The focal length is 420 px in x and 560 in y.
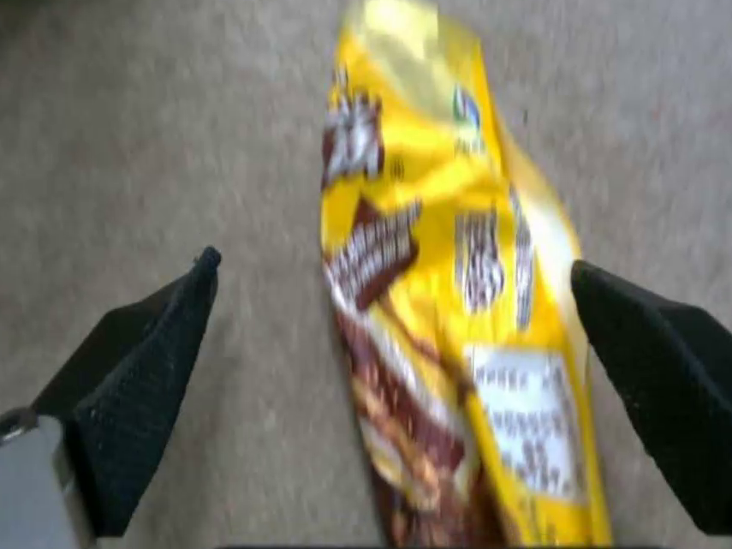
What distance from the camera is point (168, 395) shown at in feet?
0.30

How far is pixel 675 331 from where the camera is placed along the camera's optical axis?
83 millimetres

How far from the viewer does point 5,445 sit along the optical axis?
6.2 centimetres

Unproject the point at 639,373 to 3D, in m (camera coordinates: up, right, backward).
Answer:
(-0.016, 0.061, -0.091)

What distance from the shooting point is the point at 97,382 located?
0.07 metres

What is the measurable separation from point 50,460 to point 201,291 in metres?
0.05

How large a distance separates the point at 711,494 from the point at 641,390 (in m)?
0.02

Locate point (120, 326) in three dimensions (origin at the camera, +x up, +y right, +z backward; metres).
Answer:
(-0.008, -0.051, -0.086)

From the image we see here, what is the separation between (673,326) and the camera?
0.08m

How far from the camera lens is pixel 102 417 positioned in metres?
0.07

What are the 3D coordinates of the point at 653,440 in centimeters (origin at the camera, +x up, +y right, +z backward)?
(-2.7, 6.2, -8.8)

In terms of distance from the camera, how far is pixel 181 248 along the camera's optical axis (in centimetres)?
15.6

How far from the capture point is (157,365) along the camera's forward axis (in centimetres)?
8.6

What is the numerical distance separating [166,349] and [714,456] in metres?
0.11

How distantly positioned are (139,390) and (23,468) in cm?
2.2

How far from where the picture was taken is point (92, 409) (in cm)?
6.8
